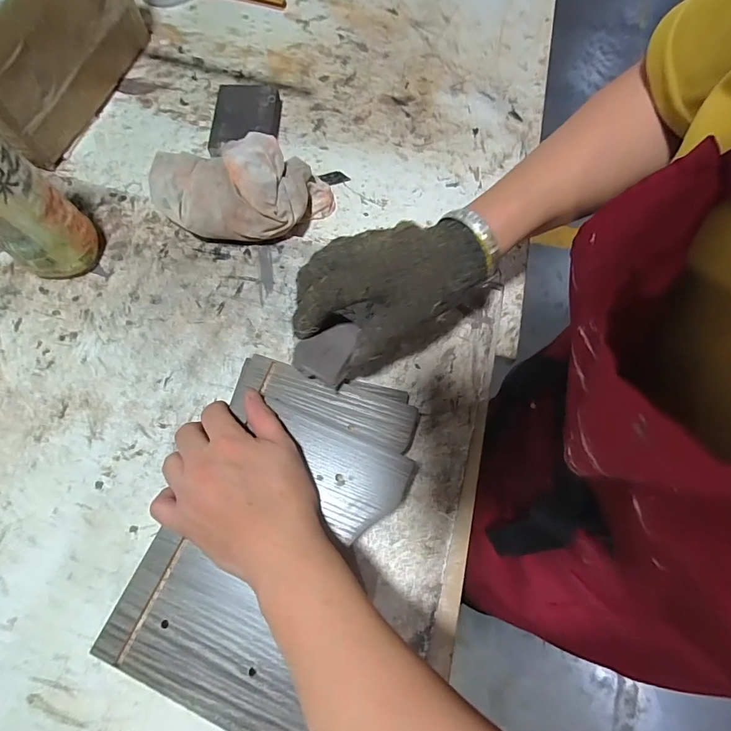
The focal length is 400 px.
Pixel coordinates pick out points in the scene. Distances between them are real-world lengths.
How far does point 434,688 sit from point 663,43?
15.61 inches

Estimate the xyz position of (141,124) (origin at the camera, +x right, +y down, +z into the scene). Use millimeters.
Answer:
(-277, -298, 500)

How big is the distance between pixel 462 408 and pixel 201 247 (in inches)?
12.05

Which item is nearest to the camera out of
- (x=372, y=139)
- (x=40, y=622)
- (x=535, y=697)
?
(x=40, y=622)

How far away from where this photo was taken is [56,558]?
0.314m

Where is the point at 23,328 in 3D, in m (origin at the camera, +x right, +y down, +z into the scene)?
(-0.322, -0.035, 0.382)

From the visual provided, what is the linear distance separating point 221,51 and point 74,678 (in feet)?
2.292

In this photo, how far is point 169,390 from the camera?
0.362 metres

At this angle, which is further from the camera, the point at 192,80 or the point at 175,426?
the point at 192,80

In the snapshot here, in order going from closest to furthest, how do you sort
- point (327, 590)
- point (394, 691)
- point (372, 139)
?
1. point (394, 691)
2. point (327, 590)
3. point (372, 139)

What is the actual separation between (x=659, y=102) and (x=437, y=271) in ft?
0.591

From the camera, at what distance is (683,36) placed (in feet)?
0.818

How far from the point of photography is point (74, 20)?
0.452 metres

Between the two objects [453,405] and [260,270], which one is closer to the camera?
[453,405]

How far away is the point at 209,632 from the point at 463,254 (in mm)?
307

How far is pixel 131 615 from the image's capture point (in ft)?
0.860

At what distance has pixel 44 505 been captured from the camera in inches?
12.86

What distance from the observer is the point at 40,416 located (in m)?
0.352

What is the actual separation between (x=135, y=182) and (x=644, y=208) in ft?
1.644

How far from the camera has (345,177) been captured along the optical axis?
472mm

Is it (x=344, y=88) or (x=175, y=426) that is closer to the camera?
(x=175, y=426)

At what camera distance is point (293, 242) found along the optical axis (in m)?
0.420

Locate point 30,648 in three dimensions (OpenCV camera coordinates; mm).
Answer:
(-244, 206, 294)
